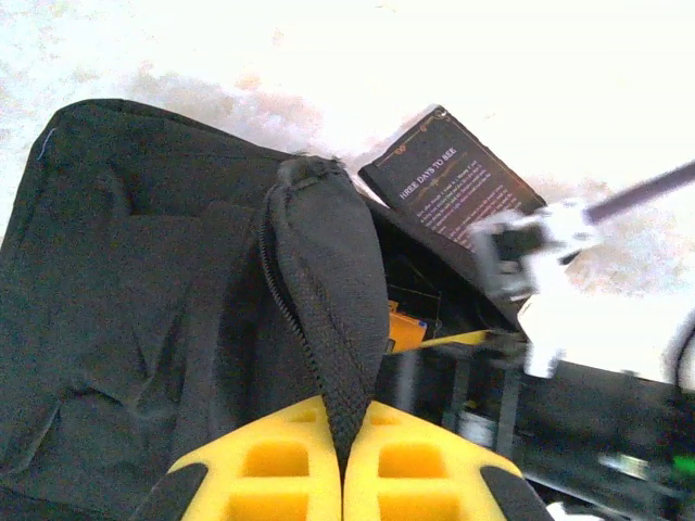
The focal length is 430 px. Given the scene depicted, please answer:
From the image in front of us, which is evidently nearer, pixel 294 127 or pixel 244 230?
pixel 244 230

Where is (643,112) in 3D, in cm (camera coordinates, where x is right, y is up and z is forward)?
(33.9, 17.0, 47.2)

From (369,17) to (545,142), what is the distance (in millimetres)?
240

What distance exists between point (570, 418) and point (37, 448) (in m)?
0.299

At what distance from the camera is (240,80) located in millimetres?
453

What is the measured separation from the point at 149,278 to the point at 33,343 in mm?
85

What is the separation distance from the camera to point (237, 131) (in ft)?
1.444

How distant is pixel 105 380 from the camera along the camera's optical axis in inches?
10.34

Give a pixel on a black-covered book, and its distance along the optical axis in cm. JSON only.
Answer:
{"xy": [455, 186], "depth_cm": 42.9}

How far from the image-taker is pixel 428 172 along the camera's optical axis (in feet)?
1.411

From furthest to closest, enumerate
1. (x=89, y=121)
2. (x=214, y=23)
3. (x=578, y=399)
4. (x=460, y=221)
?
(x=214, y=23) → (x=460, y=221) → (x=89, y=121) → (x=578, y=399)

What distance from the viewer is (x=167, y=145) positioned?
31.8 centimetres

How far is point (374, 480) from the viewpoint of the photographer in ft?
0.201

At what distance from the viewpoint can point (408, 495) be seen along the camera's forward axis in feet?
0.193

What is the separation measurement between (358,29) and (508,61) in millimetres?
172

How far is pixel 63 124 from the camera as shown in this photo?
30.2 centimetres

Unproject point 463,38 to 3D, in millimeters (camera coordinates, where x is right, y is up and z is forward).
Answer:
(139, 255, 479)
